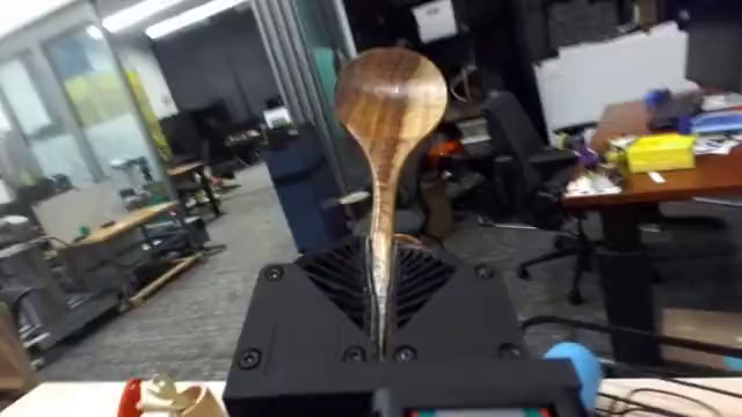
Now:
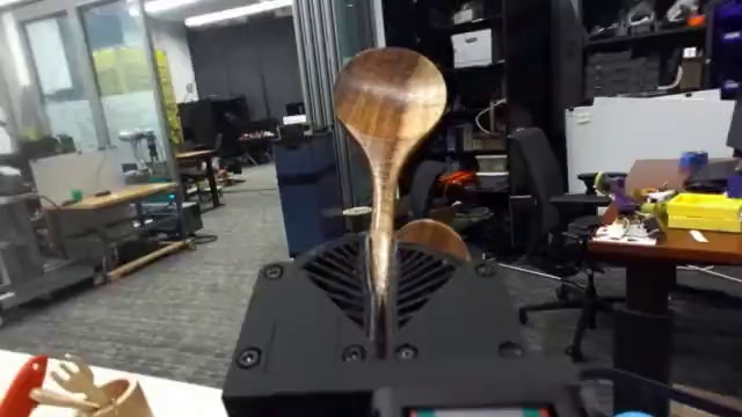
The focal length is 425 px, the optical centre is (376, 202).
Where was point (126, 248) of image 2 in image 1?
[142, 272]
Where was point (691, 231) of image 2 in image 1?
[651, 173]
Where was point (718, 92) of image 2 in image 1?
[673, 23]
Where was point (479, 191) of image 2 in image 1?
[466, 159]
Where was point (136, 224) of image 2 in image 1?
[145, 247]
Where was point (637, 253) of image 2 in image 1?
[603, 203]
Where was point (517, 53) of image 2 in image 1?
[479, 19]
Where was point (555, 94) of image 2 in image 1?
[522, 50]
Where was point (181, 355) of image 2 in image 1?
[217, 362]
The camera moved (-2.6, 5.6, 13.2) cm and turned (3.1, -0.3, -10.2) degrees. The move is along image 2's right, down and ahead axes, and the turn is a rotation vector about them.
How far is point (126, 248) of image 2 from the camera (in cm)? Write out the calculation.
Same point in image 1: (142, 272)
Lens distortion: small
With the camera's turn undone = (142, 272) rotated by (-3.1, 0.3, 10.2) degrees = (132, 253)
Shift in x = 132 - 126 = 6 px, too small to triangulate
Depth by eye: about 385.8 cm
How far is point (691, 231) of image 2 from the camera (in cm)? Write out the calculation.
Same point in image 1: (651, 173)
Lens distortion: small
With the camera's turn undone = (651, 173) rotated by (-3.1, 0.3, 10.2) degrees = (653, 245)
Shift in x = 653 - 691 = -38 px
Pixels from centre = 653 - 376 = 277 px
Depth = (focal length * move right - pixels from centre * move ahead) / shift = (425 * (-2.6) - 277 * 13.2) / (-38) = (-1105 - 3656.4) / (-38) = -4761.4 / (-38) = 125.3 cm
